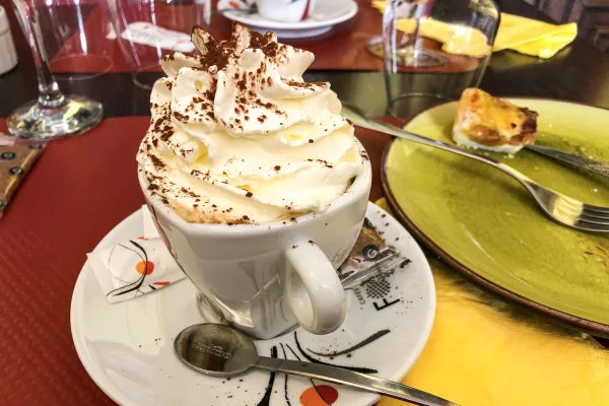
> distance from the cream swirl peak seen at [246, 133] to the coffee cup seen at [269, 262]?
around 0.048 metres
> Which of the pastry piece and the cream swirl peak is at the front, depth-wise?
the cream swirl peak
> For this image, determine the depth of the coffee cup seen at [269, 262].
around 0.283 metres
> When you look at this picture and think about how far things are from the camera, which would you say is nearer, point [506, 153] or the spoon bowl?
the spoon bowl
